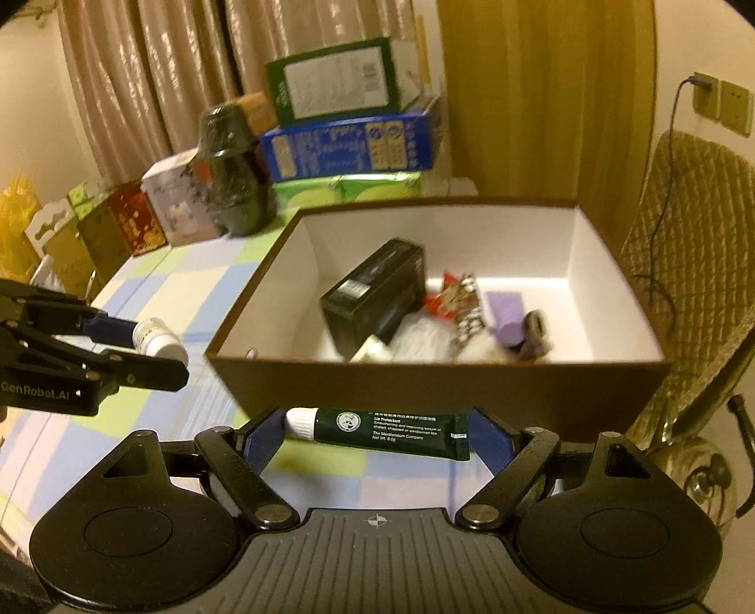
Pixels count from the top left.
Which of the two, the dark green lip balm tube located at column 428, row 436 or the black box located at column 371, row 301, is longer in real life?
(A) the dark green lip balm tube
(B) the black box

(B) the black box

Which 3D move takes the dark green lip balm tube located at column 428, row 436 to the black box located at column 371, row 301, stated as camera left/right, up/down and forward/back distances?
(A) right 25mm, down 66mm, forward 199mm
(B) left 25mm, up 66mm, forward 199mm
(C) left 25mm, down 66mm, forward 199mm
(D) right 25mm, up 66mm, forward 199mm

(B) left 25mm, up 66mm, forward 199mm

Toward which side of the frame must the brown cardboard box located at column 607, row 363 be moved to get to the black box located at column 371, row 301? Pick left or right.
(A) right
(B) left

(B) left

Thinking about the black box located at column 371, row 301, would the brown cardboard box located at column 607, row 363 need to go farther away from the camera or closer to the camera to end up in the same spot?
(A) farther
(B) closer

(A) farther

